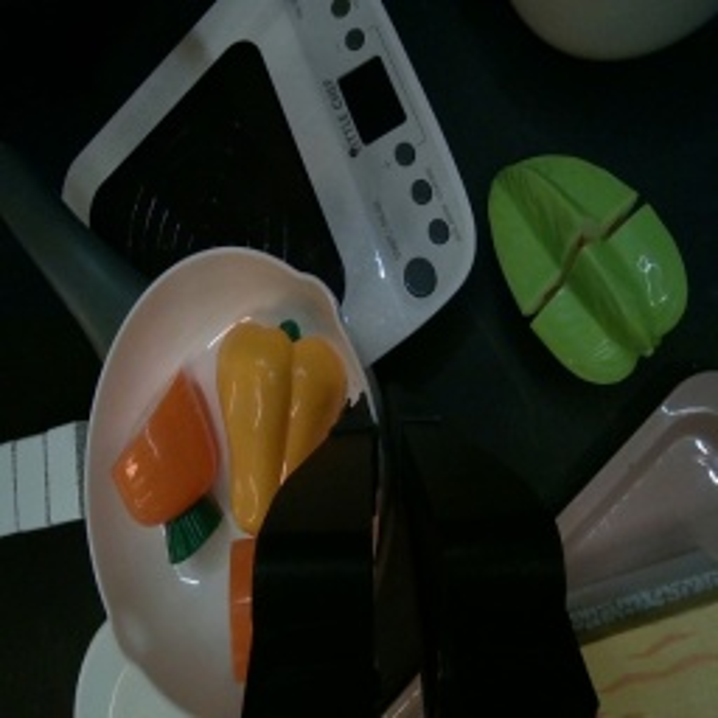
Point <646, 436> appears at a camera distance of 6.1 inches.
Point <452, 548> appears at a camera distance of 2.8 inches.
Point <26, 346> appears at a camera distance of 10.8 inches.
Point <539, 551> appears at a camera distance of 2.8 inches.
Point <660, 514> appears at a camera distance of 6.2 inches.
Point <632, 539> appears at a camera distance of 6.3 inches.
